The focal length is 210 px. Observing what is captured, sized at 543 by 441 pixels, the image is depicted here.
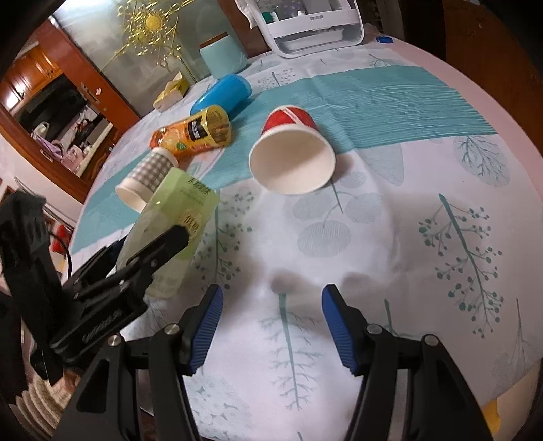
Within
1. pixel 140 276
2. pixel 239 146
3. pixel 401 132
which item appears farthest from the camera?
pixel 239 146

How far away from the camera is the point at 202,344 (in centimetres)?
7.6

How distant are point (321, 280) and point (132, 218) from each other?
320 millimetres

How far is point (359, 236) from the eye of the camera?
0.511ft

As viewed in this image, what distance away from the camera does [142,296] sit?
0.320 ft

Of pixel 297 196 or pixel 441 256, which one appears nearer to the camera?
pixel 441 256

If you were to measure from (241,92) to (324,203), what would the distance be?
0.26 m

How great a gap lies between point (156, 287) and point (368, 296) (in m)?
0.17

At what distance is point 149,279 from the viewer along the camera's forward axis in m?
0.12

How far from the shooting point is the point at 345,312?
87 millimetres

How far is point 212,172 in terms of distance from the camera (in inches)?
10.46

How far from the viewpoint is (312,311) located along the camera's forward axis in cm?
14.1

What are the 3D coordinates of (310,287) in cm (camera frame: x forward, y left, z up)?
(15.0, -3.0, -5.1)

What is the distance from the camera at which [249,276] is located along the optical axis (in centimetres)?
17.3

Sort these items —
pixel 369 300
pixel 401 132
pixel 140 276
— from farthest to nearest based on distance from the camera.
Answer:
1. pixel 401 132
2. pixel 369 300
3. pixel 140 276

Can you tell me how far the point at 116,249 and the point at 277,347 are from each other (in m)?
0.17

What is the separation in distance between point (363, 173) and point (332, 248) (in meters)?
0.08

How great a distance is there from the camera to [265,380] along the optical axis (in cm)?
12.4

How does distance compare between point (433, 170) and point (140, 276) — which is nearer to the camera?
point (140, 276)

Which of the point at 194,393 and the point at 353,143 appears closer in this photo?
the point at 194,393

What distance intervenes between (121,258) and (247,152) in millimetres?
195

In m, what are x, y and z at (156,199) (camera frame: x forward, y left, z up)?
(0.144, 0.089, 0.017)

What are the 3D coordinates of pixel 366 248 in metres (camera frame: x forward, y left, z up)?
(0.149, -0.074, -0.021)
